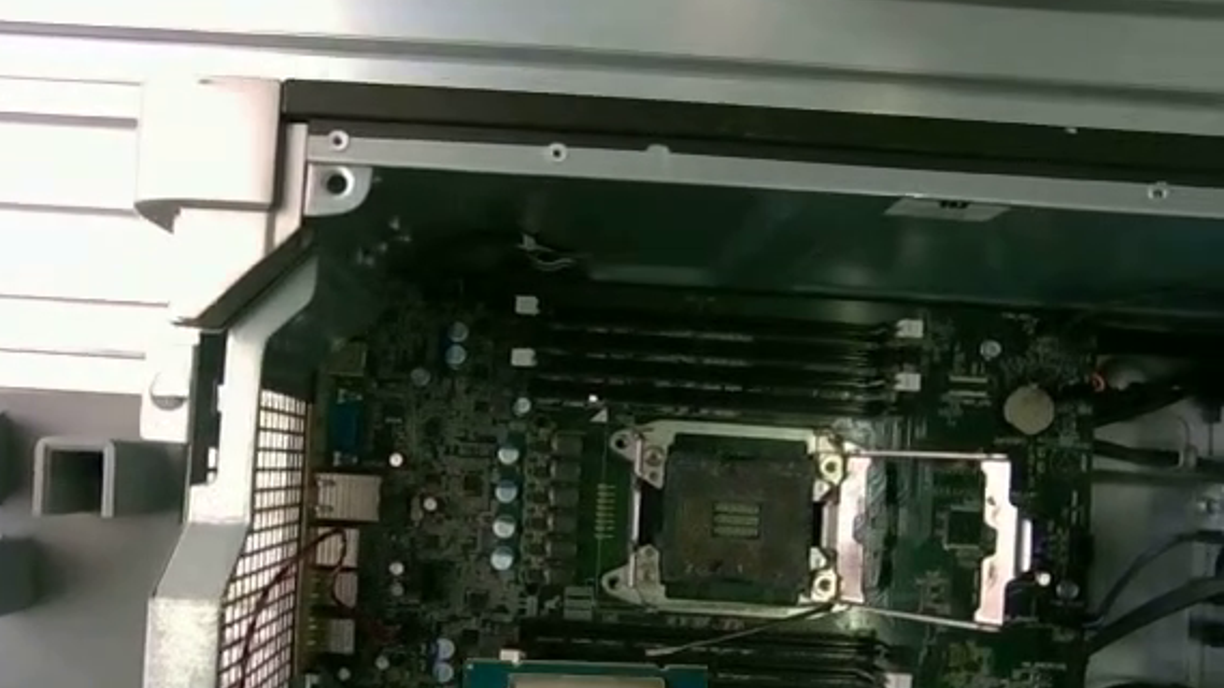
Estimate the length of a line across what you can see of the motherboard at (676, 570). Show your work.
Actual span ~ 30.2 cm
Endpoints: (317, 542), (1085, 602)
Span in pixels = sqrt((1085 - 317)**2 + (602 - 542)**2) = 770 px
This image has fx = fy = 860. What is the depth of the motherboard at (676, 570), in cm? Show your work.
Depth = focal length * actual span / span in pixels = 860 * 30.2 / 770 = 33.7 cm
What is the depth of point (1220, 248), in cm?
23.9
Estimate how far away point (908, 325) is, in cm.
32.3
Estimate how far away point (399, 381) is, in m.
0.34
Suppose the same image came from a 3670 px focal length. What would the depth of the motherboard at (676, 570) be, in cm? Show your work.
Depth = focal length * actual span / span in pixels = 3670 * 30.2 / 770 = 143.9 cm
